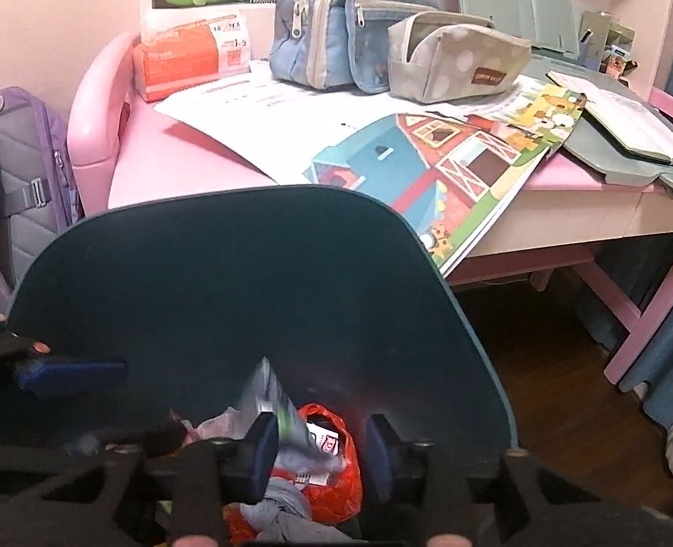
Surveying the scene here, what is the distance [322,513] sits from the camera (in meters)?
0.320

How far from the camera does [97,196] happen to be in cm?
28.8

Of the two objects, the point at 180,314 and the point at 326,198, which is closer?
the point at 326,198

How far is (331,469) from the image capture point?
1.113 ft

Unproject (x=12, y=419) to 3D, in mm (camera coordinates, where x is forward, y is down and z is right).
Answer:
(148, 62, -149)

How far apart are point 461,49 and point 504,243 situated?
17.7 cm

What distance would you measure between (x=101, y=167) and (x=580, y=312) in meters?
1.315

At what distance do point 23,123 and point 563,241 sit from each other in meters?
0.777

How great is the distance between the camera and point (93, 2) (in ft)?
1.766

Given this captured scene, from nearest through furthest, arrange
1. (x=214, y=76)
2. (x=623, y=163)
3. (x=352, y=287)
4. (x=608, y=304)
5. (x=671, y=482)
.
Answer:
(x=352, y=287), (x=623, y=163), (x=214, y=76), (x=671, y=482), (x=608, y=304)

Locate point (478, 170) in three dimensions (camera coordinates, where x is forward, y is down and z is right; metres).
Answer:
(0.280, -0.073, 0.097)

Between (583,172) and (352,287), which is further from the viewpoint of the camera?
(583,172)

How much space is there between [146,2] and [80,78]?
10.79 inches

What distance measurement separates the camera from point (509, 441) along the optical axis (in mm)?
143

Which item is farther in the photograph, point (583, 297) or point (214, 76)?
point (583, 297)

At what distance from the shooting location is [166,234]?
0.246m

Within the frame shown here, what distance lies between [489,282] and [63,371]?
130.7 cm

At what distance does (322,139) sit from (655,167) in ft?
1.303

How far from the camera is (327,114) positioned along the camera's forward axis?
0.309 metres

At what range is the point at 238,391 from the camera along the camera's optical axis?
0.345 metres

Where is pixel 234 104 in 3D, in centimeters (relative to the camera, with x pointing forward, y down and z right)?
(31.5, -13.5, -7.8)

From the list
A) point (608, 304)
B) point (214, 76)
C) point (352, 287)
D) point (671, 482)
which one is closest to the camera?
point (352, 287)

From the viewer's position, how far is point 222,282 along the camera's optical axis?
281 millimetres
